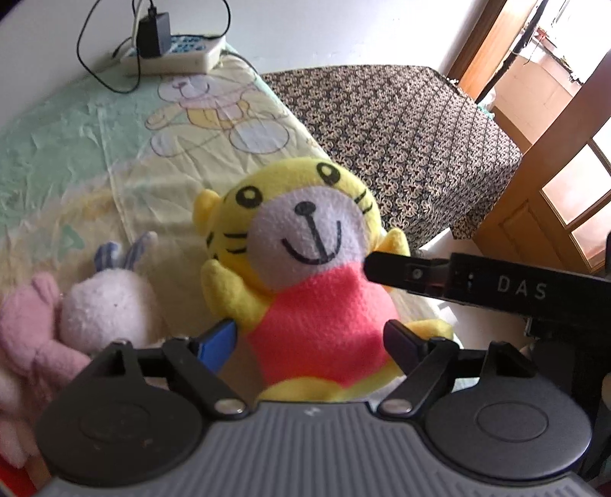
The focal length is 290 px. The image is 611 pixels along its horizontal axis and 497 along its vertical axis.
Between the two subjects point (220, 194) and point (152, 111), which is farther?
point (152, 111)

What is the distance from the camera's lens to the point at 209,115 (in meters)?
0.290

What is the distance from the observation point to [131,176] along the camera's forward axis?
0.772 ft

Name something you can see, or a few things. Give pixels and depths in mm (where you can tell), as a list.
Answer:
- wooden door (553, 190): 845 mm
- power strip (172, 53): 296 mm
- pastel bed sheet (76, 133)
- yellow tiger plush (305, 267): 149 mm
- white bunny plush (107, 301): 126 mm
- brown patterned cloth (401, 133): 546 mm

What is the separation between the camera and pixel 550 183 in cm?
84.3

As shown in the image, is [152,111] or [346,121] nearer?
[152,111]

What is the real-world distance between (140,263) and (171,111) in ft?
0.666

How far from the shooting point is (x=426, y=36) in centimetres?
66.1

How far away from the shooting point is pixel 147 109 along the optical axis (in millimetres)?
280

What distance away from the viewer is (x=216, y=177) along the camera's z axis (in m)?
0.253

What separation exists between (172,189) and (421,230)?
455 mm

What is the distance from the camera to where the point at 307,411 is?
58 mm

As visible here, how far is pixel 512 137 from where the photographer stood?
1.728 m

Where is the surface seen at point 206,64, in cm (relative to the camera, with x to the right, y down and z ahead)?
(-15.4, -27.0, 31.7)

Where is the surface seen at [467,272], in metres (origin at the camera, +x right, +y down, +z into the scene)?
(0.059, 0.007, 0.099)

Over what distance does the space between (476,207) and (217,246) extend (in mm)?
914

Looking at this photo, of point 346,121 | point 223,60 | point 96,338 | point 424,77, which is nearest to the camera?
point 96,338

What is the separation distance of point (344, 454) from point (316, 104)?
23.69 inches
